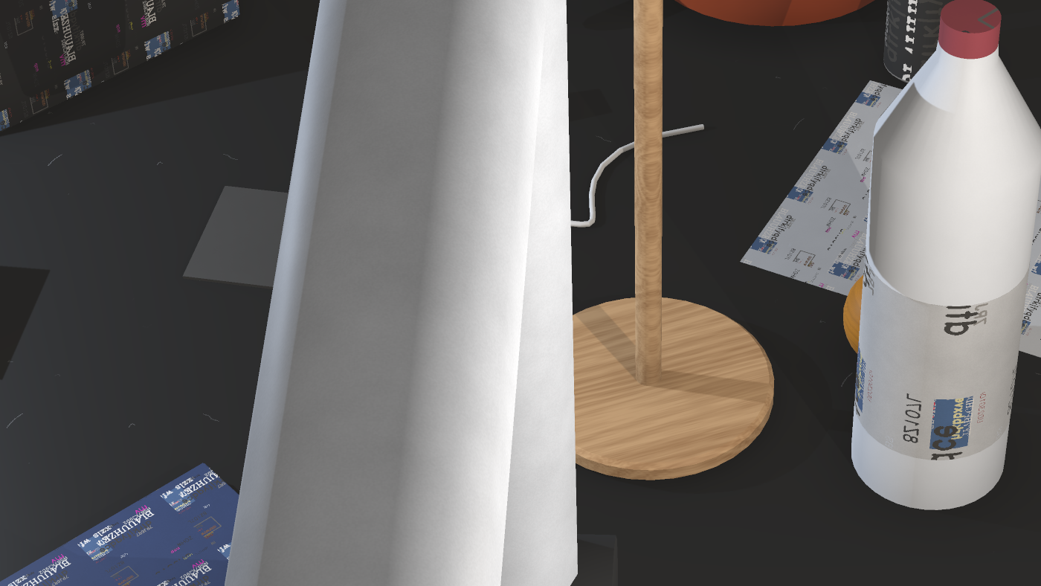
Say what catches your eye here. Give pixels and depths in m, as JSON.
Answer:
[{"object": "bottle", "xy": [946, 271], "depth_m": 1.368}]

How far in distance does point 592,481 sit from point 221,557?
218 mm

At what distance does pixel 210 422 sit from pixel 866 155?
0.47 m

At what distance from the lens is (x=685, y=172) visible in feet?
5.64

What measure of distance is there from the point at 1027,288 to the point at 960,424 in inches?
8.24

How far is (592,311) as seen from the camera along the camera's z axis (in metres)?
1.60

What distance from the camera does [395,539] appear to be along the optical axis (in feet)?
2.23

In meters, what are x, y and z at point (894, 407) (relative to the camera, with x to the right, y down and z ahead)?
(0.206, 0.063, 1.445)

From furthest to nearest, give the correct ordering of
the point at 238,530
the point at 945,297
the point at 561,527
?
the point at 945,297 → the point at 561,527 → the point at 238,530

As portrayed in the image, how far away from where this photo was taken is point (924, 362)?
55.64 inches

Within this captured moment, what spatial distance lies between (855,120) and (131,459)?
1.786ft

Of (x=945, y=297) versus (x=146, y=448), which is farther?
(x=146, y=448)

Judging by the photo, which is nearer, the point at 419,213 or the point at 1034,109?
the point at 419,213

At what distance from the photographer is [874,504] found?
1.49 meters

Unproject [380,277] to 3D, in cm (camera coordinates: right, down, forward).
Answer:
(-3.9, -0.4, 73.8)

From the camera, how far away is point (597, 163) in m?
1.73

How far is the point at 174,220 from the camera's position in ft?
5.58

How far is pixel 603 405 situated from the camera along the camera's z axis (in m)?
1.54
